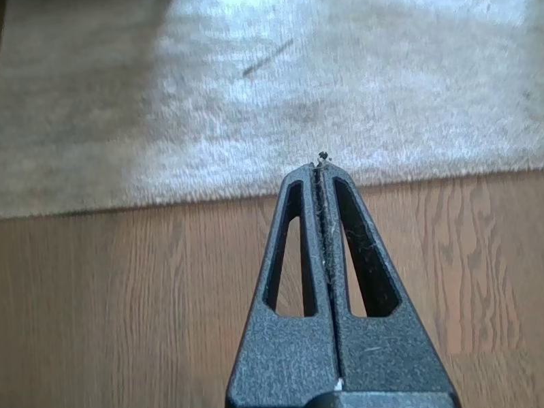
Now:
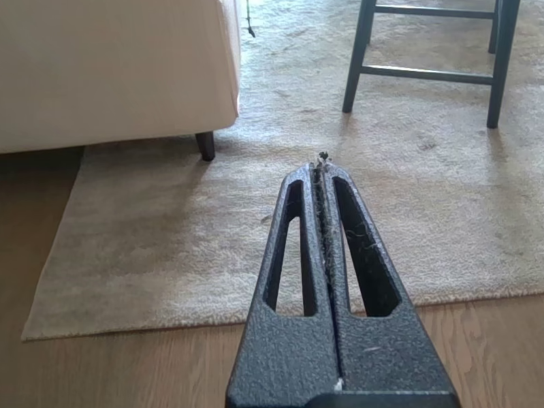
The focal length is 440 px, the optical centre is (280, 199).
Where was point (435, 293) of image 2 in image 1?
[445, 166]
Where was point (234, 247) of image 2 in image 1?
[211, 107]
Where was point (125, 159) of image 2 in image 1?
out of view
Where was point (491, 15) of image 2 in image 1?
out of view
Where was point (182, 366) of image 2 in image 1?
[161, 248]
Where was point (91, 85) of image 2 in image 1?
out of view
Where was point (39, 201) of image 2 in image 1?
out of view
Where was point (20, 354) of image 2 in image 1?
out of view
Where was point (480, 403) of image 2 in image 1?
[480, 287]
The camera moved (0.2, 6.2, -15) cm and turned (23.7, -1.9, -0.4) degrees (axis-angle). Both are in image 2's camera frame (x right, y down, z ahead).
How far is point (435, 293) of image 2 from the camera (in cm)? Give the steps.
Same point in image 1: (445, 166)
Lens distortion: small
Without the rotation = (445, 166) rotated by (-23.7, 1.9, 0.4) degrees = (472, 356)
Disparity in y = 356 - 293 = 63 px
Pixels from centre = 356 - 199 = 157 px
Depth = (focal length * move down - pixels from centre * move ahead) / disparity = (440 * 6.2 - 157 * (-15)) / 63 = (2728 - (-2355)) / 63 = 5083 / 63 = 80.7 cm
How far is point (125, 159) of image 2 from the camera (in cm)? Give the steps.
Same point in image 1: out of view, so can't triangulate
Estimated depth: about 111.4 cm
